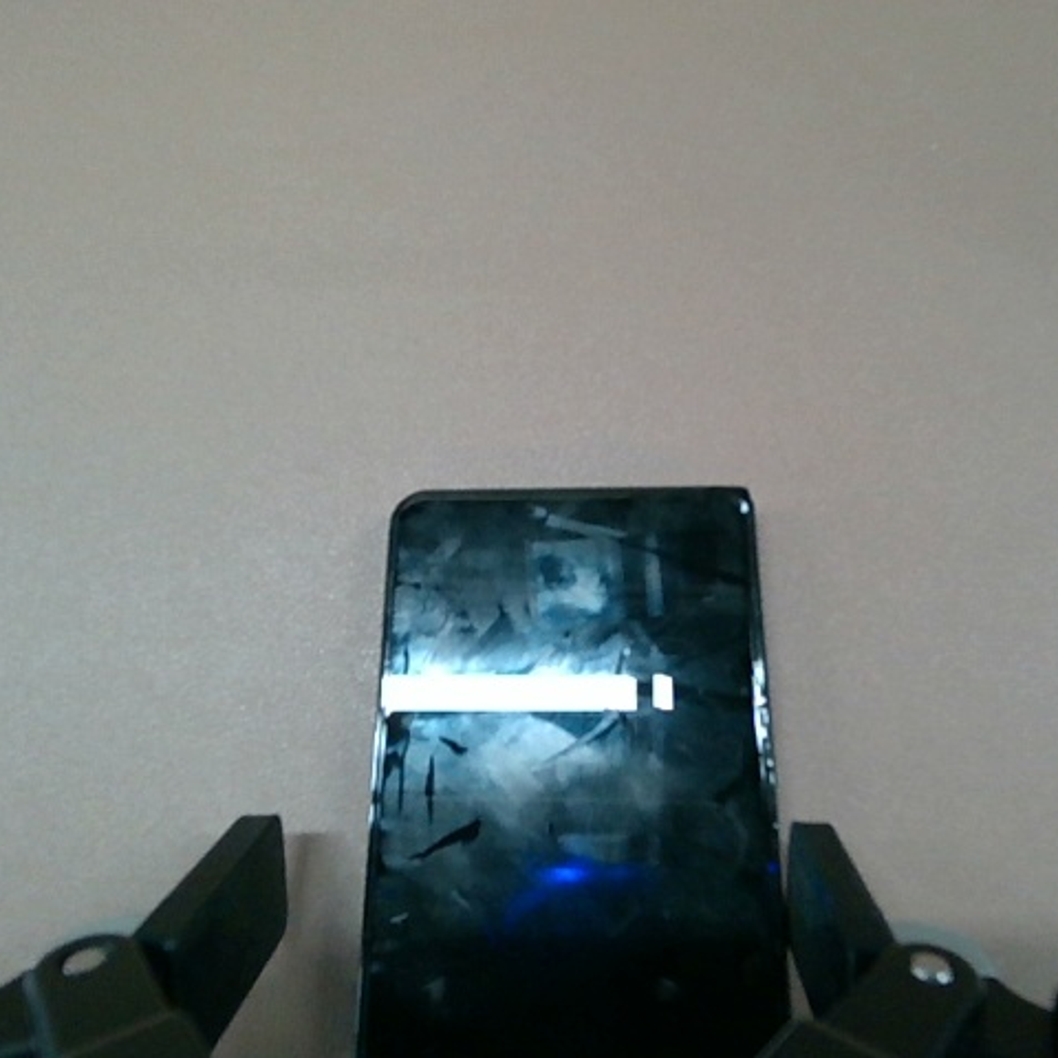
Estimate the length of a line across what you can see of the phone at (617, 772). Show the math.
Physical span ~ 7.3 cm
Edges: (373, 772), (772, 772)
Span in the image = 772 - 373 = 399 px
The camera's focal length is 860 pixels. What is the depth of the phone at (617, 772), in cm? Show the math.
Depth = focal length * physical span / span in the image = 860 * 7.3 / 399 = 15.7 cm
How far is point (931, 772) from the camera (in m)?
0.166
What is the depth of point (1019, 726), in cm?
16.9
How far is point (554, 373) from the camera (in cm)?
19.2
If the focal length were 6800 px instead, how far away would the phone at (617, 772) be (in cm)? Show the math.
Depth = focal length * physical span / span in the image = 6800 * 7.3 / 399 = 124.4 cm
